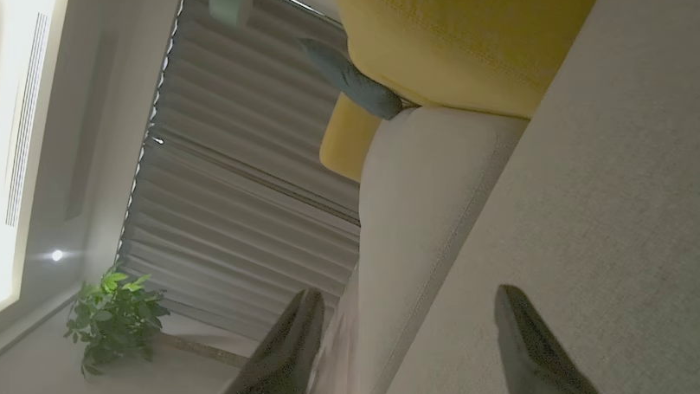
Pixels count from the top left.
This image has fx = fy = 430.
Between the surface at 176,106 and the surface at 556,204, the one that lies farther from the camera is the surface at 176,106.
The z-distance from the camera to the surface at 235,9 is 313 cm.
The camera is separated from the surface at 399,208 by 92 cm.
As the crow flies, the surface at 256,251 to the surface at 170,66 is 165 cm.
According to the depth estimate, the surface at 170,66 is 380 cm from the camera.
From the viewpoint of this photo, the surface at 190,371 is 353 cm away.
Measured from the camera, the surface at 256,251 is 405 cm away.
